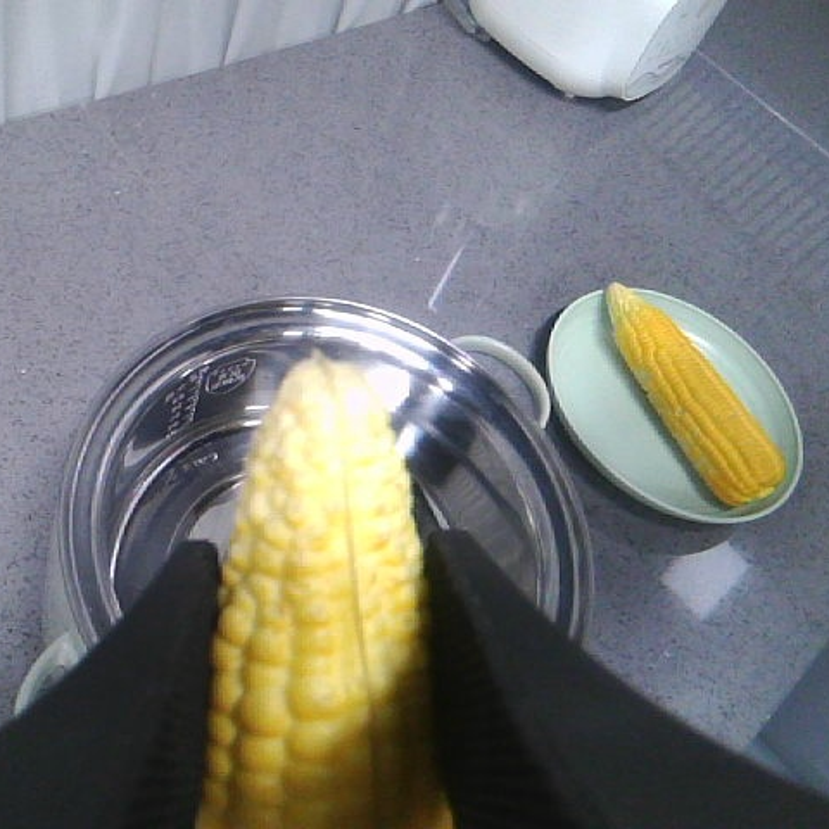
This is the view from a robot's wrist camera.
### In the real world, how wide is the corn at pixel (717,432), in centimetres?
Approximately 4.7 cm

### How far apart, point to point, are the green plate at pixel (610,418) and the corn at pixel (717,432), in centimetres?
Approximately 6.7 cm

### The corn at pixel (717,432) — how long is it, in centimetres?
Approximately 18.5 cm

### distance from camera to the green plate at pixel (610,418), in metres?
Approximately 0.594 m

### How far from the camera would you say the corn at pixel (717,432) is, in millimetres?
Approximately 570 mm

